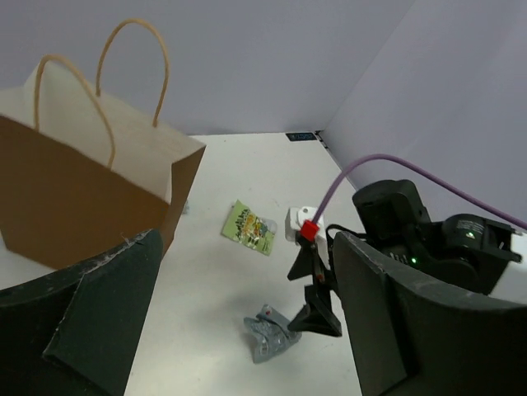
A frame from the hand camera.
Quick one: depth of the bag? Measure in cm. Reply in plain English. The camera sees the bag at a depth of 66.9 centimeters.
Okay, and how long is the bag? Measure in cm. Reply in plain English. A ruler laid along the bag would read about 11.0 centimeters.
